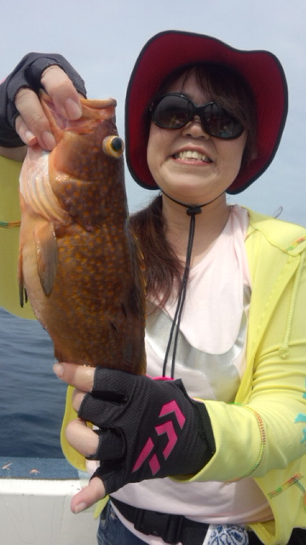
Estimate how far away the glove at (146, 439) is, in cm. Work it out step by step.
Edges: (78, 415), (208, 415)
Actual span ≈ 12.0 cm
Span in the image = 208 − 78 = 130 px
Focal length ≈ 400 px
Distance = focal length × actual span ÷ span in the image = 400 × 12.0 ÷ 130 = 36.9 cm
